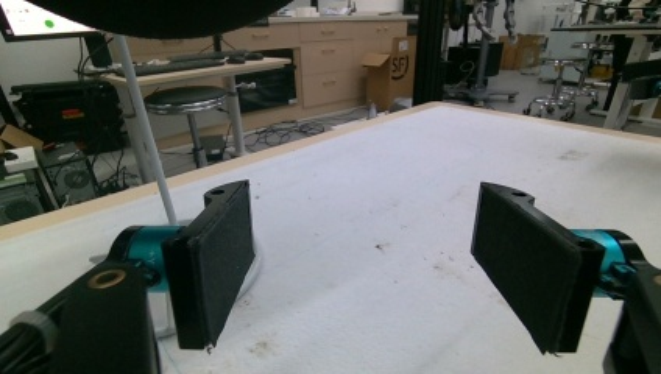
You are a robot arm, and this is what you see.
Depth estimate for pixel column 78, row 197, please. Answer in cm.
Approximately 139.7 cm
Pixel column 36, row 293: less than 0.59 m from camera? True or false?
True
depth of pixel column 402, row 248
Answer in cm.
Approximately 28.8 cm
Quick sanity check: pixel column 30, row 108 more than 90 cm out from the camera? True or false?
True
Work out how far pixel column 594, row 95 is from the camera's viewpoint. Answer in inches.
Approximately 128.7 in
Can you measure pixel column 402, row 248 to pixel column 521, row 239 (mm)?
Approximately 210 mm
